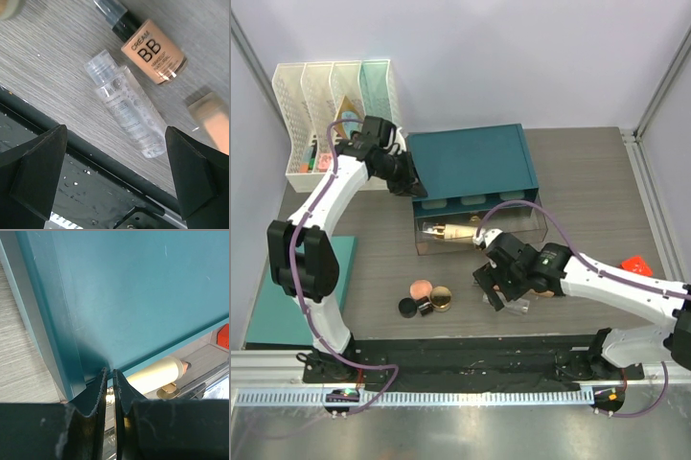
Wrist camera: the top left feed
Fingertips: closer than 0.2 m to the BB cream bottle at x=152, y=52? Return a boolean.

true

